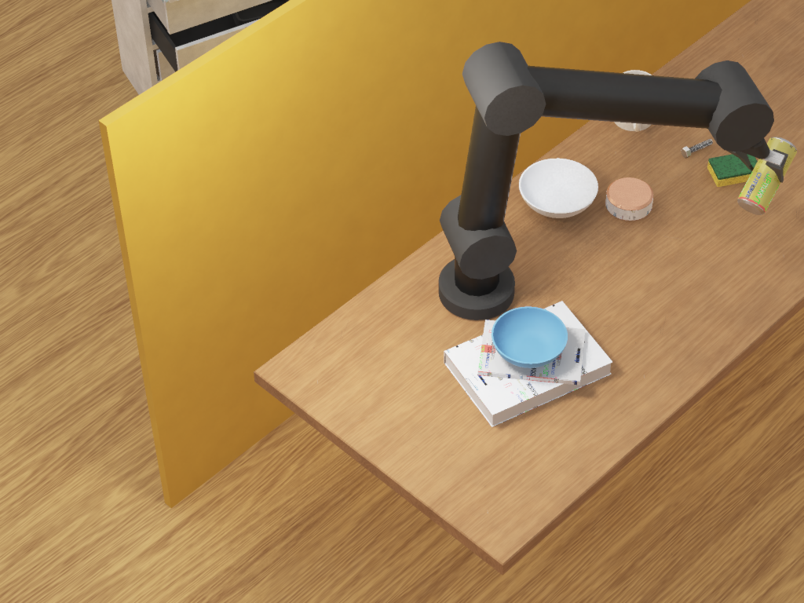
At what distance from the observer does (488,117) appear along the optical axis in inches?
116.69

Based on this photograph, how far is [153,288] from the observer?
341.9cm

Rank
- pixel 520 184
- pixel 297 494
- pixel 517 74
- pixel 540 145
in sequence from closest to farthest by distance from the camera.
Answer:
pixel 517 74 → pixel 520 184 → pixel 297 494 → pixel 540 145

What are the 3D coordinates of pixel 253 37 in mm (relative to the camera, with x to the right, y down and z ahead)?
(-253, -451, 3252)

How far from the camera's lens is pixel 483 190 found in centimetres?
311.0

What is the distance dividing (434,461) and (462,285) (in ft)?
1.144

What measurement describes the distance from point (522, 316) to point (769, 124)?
519 millimetres

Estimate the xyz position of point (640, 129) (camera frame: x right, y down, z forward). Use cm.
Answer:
(45.3, -32.6, 361.9)

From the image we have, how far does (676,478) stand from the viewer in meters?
3.893

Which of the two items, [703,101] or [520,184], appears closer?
[703,101]

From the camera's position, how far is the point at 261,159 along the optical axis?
11.333ft

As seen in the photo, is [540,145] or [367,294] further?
[540,145]

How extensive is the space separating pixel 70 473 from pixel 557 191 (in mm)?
1191

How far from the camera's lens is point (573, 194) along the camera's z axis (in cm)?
350.0

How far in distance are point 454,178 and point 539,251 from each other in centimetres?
62.8

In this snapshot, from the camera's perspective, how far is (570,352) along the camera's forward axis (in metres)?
3.190

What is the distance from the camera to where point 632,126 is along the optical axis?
142.15 inches
